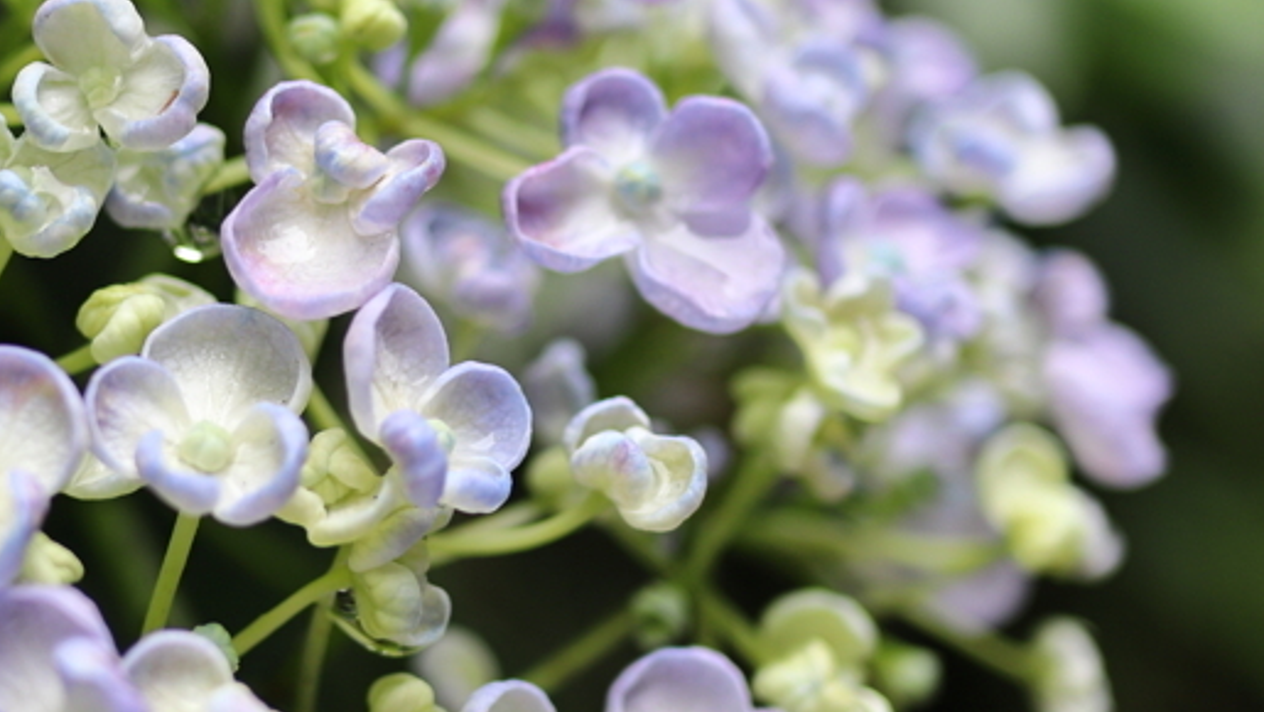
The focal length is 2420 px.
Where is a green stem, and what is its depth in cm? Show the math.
Location: (516, 536)
Edge pixels: (428, 558), (607, 502)
Size in the image = √((607 - 428)² + (558 - 502)²) = 188 px
Physical size ≈ 1.5 cm
Depth = focal length × physical size / size in the image = 2420 × 1.5 / 188 = 19.3 cm
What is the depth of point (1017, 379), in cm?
23.6
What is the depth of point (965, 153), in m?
0.238
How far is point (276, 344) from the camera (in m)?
0.176
